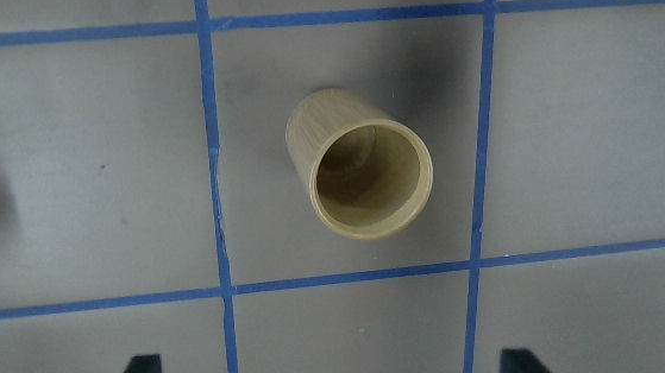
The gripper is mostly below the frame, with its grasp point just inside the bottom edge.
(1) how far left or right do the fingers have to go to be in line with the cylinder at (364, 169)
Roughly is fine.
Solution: right: 5 cm
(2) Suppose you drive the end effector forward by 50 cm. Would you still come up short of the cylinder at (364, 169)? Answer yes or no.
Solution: no
